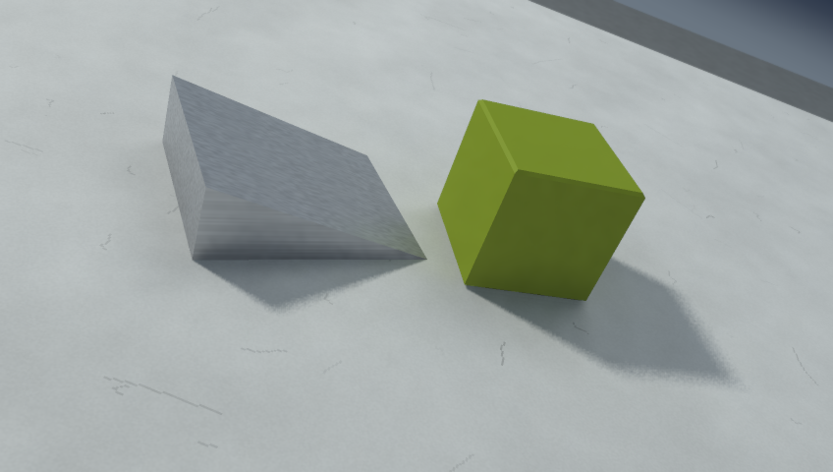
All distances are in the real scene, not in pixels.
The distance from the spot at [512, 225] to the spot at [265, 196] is 7.1 cm.
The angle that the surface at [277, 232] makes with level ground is 90 degrees.
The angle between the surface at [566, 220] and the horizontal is 90 degrees.
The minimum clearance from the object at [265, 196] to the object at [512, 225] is 1.0 cm.
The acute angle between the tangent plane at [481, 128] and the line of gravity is 0 degrees.
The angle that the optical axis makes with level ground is 33 degrees.
